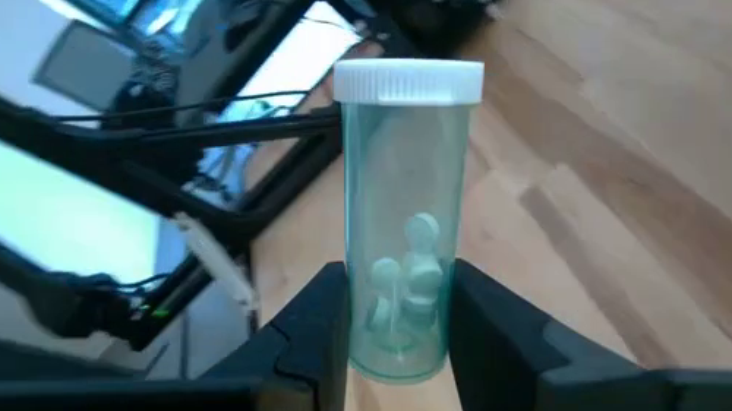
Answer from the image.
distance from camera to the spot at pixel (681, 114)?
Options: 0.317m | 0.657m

0.317m

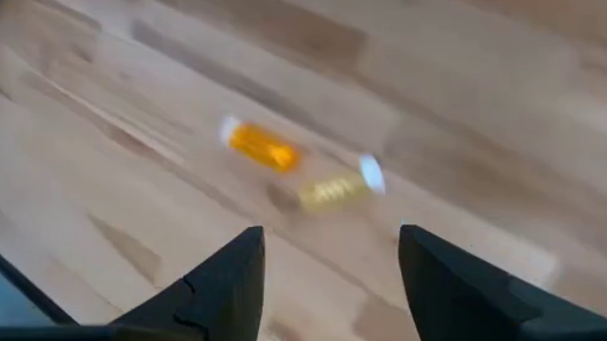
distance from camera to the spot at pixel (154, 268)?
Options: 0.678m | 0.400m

0.400m

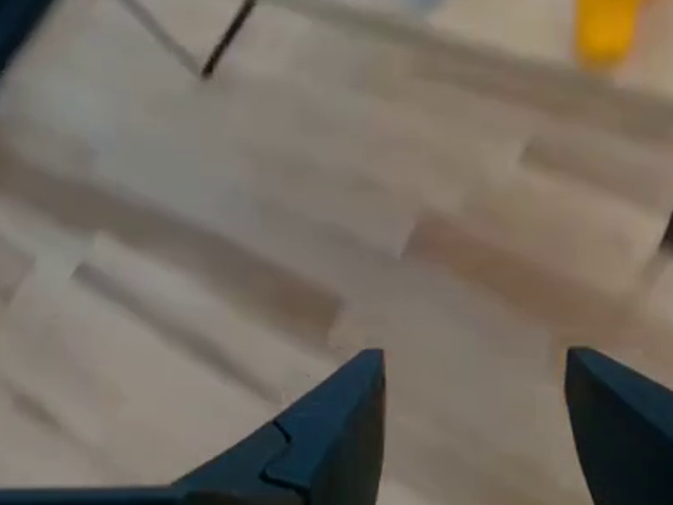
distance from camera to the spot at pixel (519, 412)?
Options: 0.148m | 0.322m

0.322m

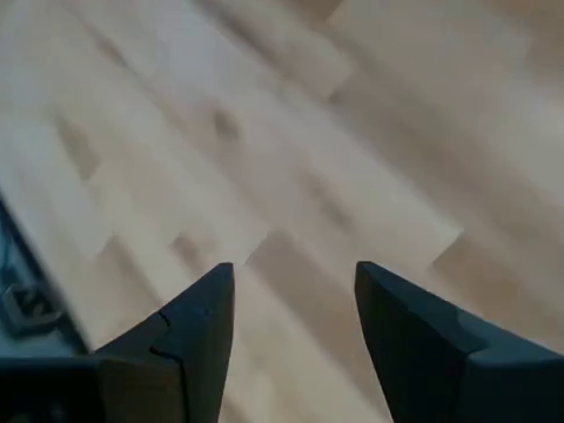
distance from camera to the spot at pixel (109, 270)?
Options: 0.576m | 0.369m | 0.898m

0.369m

